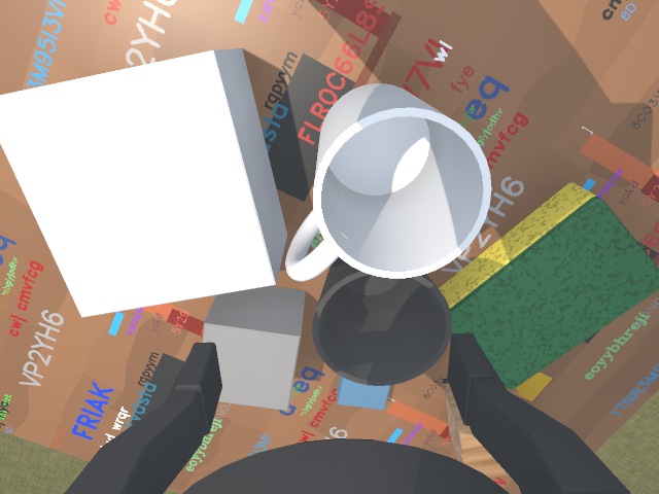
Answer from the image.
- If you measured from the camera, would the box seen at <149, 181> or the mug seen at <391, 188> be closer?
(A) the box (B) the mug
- A
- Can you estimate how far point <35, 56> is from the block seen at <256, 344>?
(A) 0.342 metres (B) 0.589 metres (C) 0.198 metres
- C
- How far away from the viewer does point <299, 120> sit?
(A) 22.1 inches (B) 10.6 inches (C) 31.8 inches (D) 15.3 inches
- B
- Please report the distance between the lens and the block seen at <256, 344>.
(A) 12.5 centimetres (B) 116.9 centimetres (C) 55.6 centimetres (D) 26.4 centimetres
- D
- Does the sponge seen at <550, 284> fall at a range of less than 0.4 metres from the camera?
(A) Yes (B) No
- A
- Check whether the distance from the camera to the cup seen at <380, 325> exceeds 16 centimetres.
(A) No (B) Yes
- B
